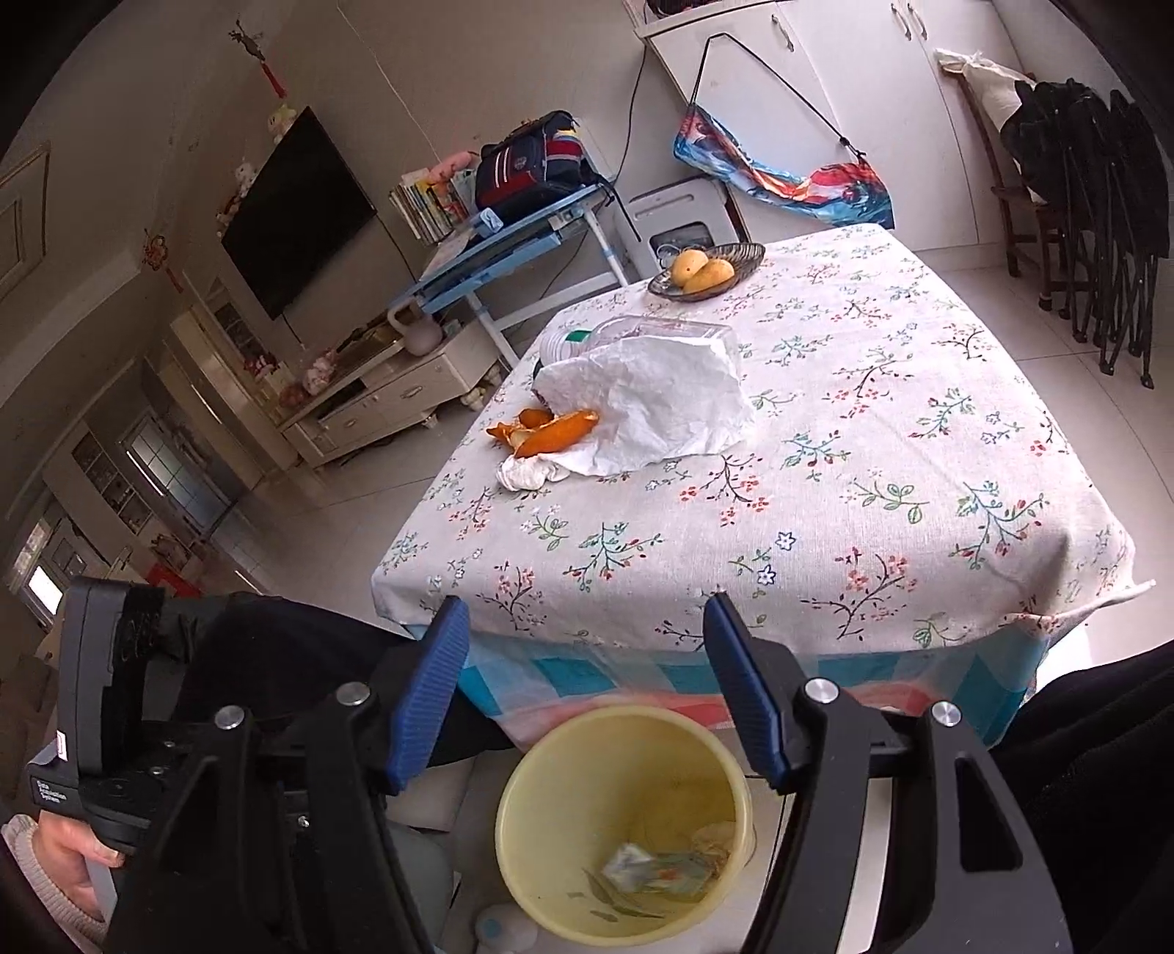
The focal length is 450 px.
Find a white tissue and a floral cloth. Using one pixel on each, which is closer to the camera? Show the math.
White tissue: at (666, 398), depth ≈ 27.1 cm
Floral cloth: at (907, 511), depth ≈ 16.6 cm
Depths: 16.6 < 27.1
Closer to the camera: floral cloth
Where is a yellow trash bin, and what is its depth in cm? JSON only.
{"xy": [642, 776], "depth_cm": 44.8}
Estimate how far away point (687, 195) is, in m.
1.133
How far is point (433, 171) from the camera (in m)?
1.370
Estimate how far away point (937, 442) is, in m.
0.181
